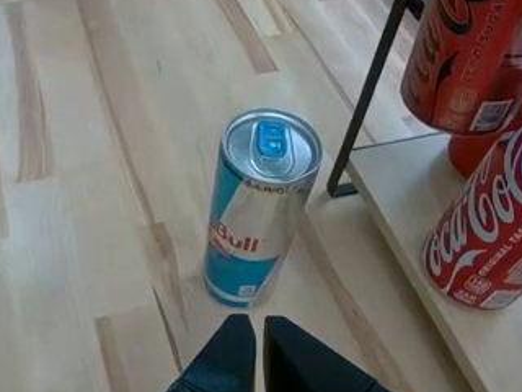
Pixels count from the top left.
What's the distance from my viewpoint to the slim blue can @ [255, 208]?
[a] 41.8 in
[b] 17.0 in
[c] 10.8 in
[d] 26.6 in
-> c
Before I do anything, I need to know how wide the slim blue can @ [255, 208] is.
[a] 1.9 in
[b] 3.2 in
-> a
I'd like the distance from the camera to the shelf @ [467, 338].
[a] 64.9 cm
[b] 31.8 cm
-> b
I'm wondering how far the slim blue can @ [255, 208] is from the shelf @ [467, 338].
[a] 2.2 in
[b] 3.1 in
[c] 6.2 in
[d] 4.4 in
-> c
